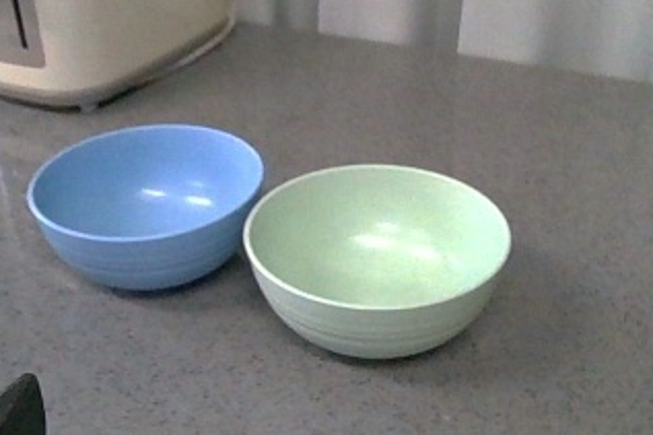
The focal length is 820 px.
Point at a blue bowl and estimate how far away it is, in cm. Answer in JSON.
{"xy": [143, 205], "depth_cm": 53.3}
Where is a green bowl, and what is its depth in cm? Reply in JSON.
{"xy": [375, 260], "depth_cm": 48.2}
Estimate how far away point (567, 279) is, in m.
0.48
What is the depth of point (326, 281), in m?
0.47
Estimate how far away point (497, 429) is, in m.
0.38
